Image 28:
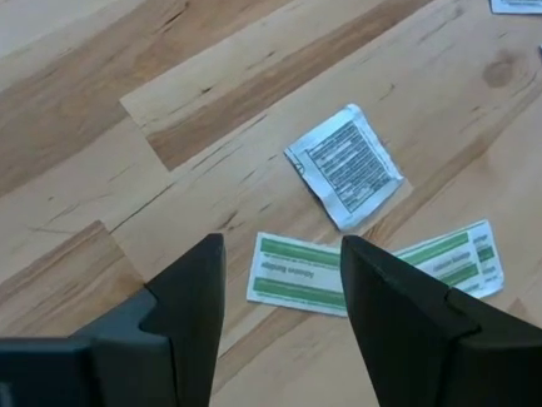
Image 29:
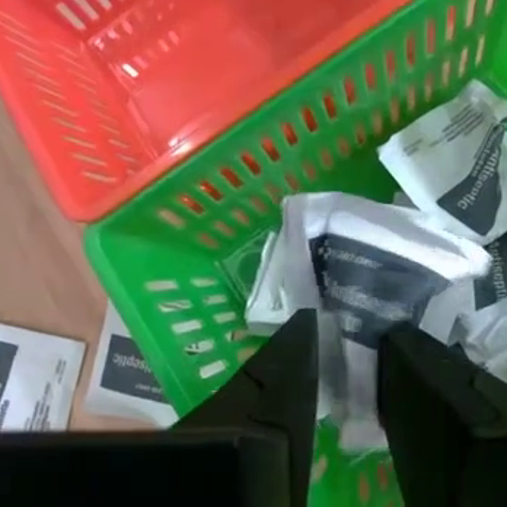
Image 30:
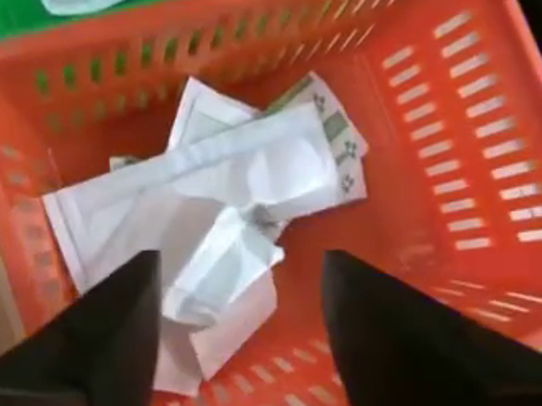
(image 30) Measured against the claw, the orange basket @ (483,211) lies right.
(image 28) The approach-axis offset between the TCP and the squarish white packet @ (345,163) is 11.9 cm.
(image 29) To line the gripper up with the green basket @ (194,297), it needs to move 4.5 cm left.
